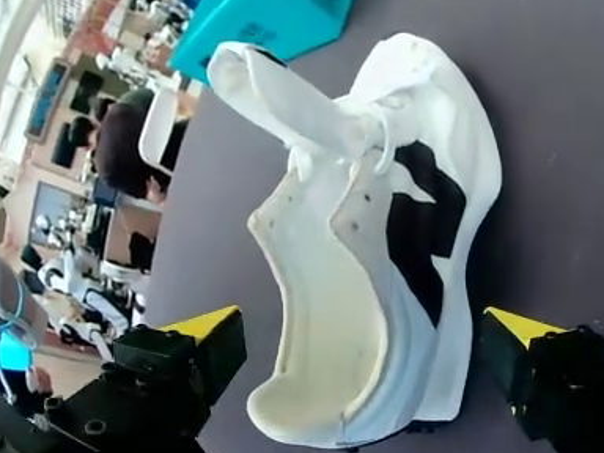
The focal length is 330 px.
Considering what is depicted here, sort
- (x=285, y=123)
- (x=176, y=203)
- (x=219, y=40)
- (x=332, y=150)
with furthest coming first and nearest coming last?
(x=176, y=203) > (x=219, y=40) > (x=332, y=150) > (x=285, y=123)

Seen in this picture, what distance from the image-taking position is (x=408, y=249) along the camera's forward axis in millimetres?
152

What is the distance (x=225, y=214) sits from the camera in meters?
0.498

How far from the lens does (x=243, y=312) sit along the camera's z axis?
0.405m

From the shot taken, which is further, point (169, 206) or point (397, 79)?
point (169, 206)

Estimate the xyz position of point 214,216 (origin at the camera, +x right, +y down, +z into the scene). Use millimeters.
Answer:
(-144, -15, 534)

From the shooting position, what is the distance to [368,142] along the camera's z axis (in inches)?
6.11

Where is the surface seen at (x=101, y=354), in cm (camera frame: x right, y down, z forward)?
(-269.0, 170.3, 353.9)

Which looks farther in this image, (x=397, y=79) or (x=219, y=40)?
(x=219, y=40)

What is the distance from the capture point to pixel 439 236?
6.56 inches

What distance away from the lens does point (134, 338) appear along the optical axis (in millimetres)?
78

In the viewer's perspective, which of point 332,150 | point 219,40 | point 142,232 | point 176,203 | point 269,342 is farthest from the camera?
point 142,232

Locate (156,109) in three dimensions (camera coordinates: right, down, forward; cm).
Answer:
(-76.6, -56.5, 150.5)

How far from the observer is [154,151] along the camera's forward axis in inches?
60.51

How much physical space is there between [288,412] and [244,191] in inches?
14.05

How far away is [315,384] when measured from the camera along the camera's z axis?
159 millimetres

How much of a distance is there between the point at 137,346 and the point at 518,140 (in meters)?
0.229

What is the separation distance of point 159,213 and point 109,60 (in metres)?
3.576

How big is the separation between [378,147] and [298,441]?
5.82 inches

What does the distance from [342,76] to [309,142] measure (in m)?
0.253

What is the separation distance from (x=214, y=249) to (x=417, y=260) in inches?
15.82

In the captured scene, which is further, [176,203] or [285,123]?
[176,203]

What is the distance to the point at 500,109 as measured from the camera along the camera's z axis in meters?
0.192
